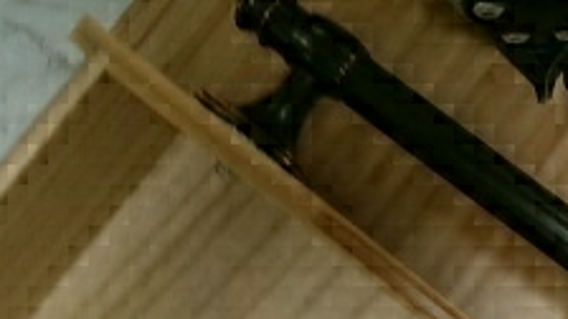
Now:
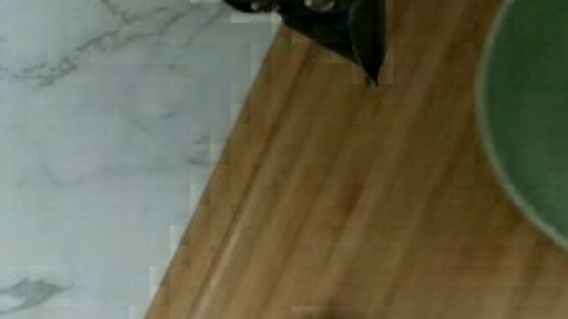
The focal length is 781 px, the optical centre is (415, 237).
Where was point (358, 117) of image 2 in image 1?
out of view
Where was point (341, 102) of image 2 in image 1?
out of view
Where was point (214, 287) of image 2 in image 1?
out of view
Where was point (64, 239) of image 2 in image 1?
out of view
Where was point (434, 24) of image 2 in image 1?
out of view
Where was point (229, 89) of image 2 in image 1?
out of view
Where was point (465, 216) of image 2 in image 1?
out of view
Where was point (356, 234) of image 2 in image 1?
out of view
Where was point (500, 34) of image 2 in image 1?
out of view
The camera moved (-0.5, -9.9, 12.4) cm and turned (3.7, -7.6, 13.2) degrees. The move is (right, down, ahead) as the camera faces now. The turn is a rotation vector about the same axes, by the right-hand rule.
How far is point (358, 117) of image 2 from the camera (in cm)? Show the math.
Match in image 1: out of view, so can't triangulate
Depth ~ 30.1 cm
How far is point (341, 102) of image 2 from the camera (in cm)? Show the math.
Match in image 1: out of view, so can't triangulate
Depth ~ 30.3 cm
